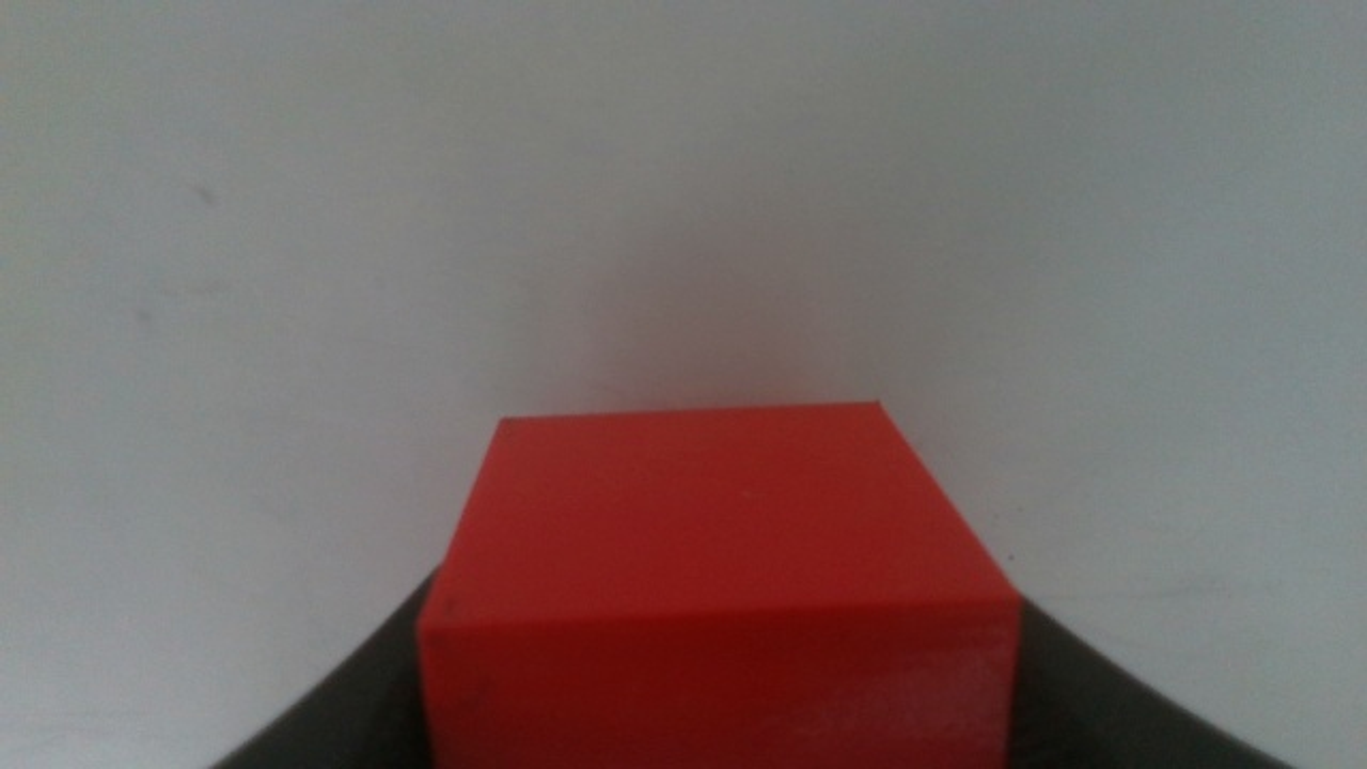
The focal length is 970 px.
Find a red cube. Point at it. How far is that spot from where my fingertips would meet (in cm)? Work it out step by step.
Where the fingertips would meet: pixel (715, 636), depth ≈ 11.9 cm
Red cube: pixel (723, 599), depth ≈ 8.5 cm
Forward = object depth - fingertip depth = 8.5 - 11.9 = -3.4 cm
Right of the fingertips ≈ 0.0 cm
Down from the fingertips ≈ -1.2 cm
Distance = sqrt(forward^2 + right^2 + down^2) = sqrt((-3.4)^2 + 0.0^2 + (-1.2)^2) = 3.6 cm
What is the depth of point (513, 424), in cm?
13.0
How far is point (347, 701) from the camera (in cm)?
8.6
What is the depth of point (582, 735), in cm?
8.5
